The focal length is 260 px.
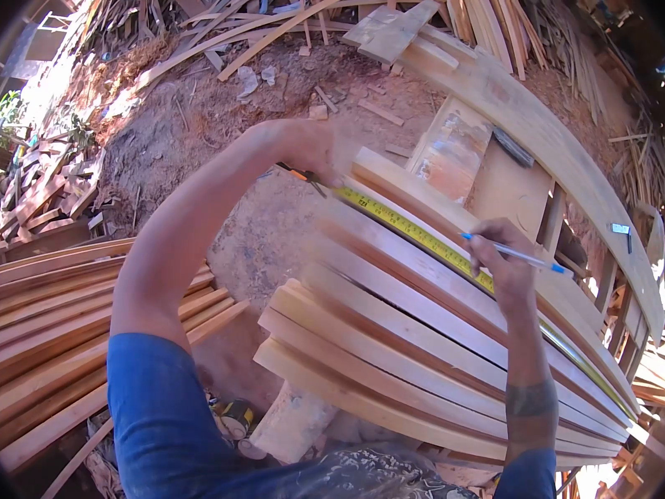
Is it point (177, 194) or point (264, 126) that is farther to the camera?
point (264, 126)

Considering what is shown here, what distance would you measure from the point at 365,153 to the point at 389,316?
246 mm

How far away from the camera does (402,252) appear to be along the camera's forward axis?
0.366 m

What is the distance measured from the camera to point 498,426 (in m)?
0.340

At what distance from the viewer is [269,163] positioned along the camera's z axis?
25.8 cm

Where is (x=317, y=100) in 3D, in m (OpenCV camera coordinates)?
(-0.088, -0.855, 1.288)

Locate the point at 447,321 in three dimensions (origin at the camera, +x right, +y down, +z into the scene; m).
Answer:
(0.180, 0.112, 0.360)

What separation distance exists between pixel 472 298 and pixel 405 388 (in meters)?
0.179

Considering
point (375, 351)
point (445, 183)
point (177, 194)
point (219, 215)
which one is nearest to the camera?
point (177, 194)

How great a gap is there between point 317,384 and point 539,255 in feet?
1.989

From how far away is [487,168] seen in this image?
500mm

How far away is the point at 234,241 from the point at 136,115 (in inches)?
47.32

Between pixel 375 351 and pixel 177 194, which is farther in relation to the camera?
pixel 375 351

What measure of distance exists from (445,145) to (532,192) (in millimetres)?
289

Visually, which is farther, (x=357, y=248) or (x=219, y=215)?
(x=357, y=248)

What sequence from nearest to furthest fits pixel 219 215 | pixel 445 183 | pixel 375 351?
pixel 219 215, pixel 375 351, pixel 445 183

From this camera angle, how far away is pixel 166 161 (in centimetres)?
115.7

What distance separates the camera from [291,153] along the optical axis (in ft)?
0.909

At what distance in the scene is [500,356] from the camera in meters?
0.353

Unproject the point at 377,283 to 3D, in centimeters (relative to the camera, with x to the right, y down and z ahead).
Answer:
(6.5, 5.0, 36.8)

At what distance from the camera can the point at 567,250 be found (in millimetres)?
728

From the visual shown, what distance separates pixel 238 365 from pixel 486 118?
1513 mm

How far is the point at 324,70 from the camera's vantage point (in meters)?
1.251
